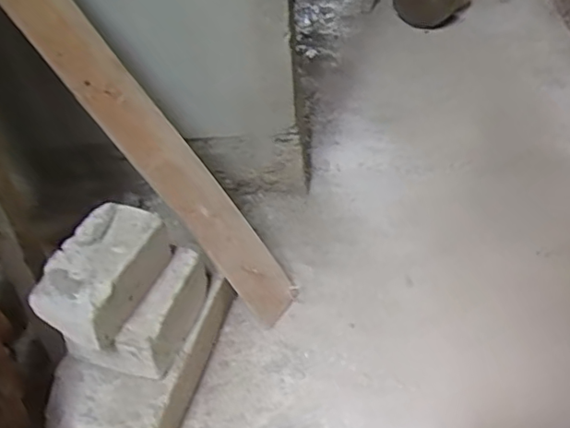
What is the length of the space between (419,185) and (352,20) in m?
0.969

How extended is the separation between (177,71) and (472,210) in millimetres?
683

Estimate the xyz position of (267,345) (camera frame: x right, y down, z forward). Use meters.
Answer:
(-0.032, 0.237, 1.072)

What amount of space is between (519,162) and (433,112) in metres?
0.321

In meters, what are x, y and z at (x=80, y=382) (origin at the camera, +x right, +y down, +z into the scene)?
(-0.319, 0.263, 0.931)

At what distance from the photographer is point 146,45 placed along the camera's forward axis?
3.902ft

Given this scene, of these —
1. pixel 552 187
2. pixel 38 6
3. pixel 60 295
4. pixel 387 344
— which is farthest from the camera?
pixel 552 187

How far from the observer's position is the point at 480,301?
110.3cm

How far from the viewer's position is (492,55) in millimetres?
1857

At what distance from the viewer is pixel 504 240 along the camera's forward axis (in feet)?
3.958

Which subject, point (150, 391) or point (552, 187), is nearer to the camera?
point (150, 391)

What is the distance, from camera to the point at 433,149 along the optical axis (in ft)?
4.889

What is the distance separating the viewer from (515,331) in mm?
1049

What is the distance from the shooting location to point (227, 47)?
1088 millimetres

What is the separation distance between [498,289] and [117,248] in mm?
703

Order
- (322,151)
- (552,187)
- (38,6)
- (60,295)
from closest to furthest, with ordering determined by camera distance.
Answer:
(60,295)
(38,6)
(552,187)
(322,151)

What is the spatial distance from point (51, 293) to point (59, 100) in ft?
1.602

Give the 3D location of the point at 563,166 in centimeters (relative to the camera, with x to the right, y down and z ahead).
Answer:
(65.9, -11.3, 140.5)

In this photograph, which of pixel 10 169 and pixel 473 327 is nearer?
pixel 473 327

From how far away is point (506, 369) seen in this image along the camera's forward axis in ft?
3.260

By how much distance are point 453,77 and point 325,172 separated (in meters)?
0.612

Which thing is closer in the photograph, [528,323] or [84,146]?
[528,323]

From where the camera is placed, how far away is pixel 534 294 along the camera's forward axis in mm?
1108
